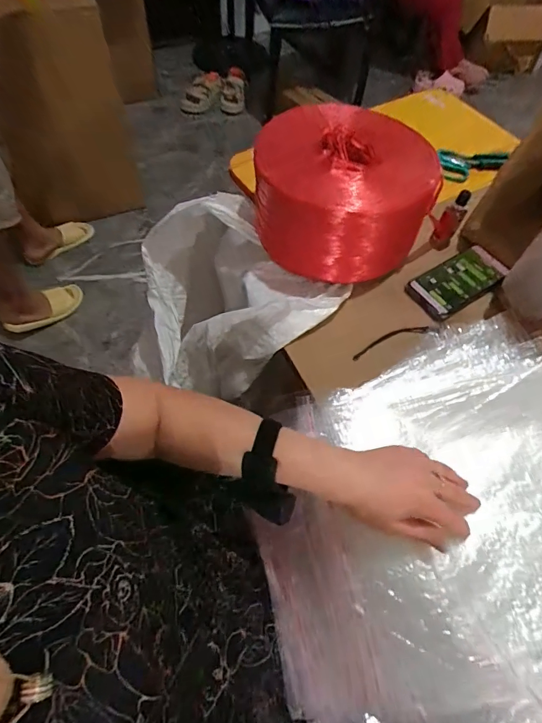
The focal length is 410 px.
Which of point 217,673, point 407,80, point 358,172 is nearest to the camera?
point 217,673

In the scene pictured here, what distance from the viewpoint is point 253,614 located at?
0.457 m

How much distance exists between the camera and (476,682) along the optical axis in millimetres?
369

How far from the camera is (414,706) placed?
0.369 meters

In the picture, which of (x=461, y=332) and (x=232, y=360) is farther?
(x=232, y=360)

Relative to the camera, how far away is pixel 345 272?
590 mm

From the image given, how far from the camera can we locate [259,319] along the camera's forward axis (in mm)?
556

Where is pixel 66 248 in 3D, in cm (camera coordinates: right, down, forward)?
(-72.3, -40.0, 143.6)

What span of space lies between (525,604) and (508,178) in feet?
1.851

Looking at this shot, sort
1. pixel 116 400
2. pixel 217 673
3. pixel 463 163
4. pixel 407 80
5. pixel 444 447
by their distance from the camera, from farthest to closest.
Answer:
pixel 407 80
pixel 463 163
pixel 444 447
pixel 217 673
pixel 116 400

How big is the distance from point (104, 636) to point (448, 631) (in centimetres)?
31.9

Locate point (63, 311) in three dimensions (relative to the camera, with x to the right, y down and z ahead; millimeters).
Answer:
(-716, -173, 1400)

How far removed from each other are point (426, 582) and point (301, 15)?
5.924ft

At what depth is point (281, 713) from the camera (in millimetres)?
439

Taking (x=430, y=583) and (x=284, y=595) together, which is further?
(x=284, y=595)

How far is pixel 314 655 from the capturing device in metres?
0.439

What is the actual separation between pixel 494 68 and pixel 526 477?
2.511 meters

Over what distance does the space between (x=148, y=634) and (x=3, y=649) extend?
8.3 cm

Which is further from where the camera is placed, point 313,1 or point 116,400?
point 313,1

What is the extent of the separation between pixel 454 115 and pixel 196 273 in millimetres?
656

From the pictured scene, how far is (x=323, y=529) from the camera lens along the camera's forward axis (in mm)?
453

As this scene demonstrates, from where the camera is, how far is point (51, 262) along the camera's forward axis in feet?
4.683

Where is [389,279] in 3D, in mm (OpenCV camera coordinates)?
(182, -126, 625)
